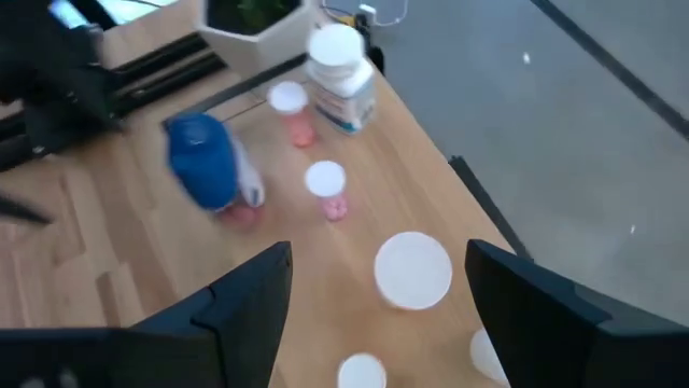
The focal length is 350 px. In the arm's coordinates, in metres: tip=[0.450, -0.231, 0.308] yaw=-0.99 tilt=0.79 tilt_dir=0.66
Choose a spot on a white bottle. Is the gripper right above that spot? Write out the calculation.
White bottle: pixel (340, 73)
Spot straight below the gripper: (383, 300)
Error right in the image ≈ -0.024 m
Error up in the image ≈ 0.156 m
Image right, in the arm's axes = (cos(yaw), sin(yaw)) = (cos(-0.99), sin(-0.99)) = (0.549, -0.836)
Image up, in the arm's axes = (-sin(yaw), cos(yaw)) = (0.836, 0.549)
Move = error right * image right + error up * image up = -0.024 * (0.549, -0.836) + 0.156 * (0.836, 0.549) = (0.117, 0.106) m
New position = tip + move = (0.450, -0.231) + (0.117, 0.106) = (0.567, -0.125) m
Length of the move = sqrt(0.117^2 + 0.106^2) = 0.158 m
Lined up (within 0.02 m)? 0.158 >= 0.02, so no
